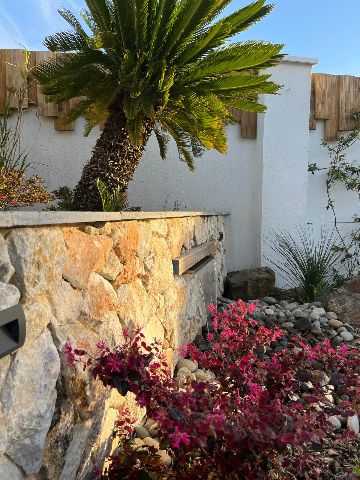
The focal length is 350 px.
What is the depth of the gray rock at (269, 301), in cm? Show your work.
Edges: (263, 297), (275, 303)
Real span ≈ 16.5 cm
Apparent span = √((275 − 263)² + (303 − 297)²) = 13 px
Distance from the camera = focal length × real span / apparent span = 350 × 16.5 / 13 = 444.2 cm
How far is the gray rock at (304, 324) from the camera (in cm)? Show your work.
Edges: (294, 324), (311, 324)
Real span ≈ 16.4 cm
Apparent span = 311 − 294 = 17 px
Distance from the camera = focal length × real span / apparent span = 350 × 16.4 / 17 = 337.6 cm
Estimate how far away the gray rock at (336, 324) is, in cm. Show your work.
Edges: (328, 320), (342, 326)
Real span ≈ 14.7 cm
Apparent span = √((342 − 328)² + (326 − 320)²) = 15 px
Distance from the camera = focal length × real span / apparent span = 350 × 14.7 / 15 = 343.0 cm
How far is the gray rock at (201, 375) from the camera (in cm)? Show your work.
Edges: (194, 375), (210, 375)
Real span ≈ 10.0 cm
Apparent span = 210 − 194 = 16 px
Distance from the camera = focal length × real span / apparent span = 350 × 10.0 / 16 = 218.8 cm
